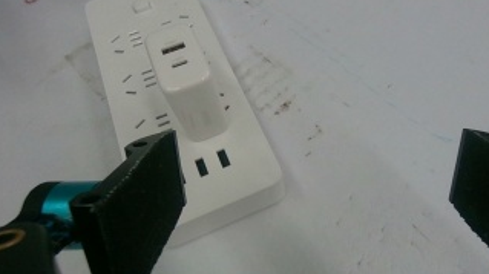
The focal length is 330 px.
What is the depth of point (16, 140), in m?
0.247
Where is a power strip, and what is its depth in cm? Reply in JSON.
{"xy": [172, 86], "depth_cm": 17.0}
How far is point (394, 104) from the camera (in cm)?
25.3
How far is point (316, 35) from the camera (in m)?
0.287
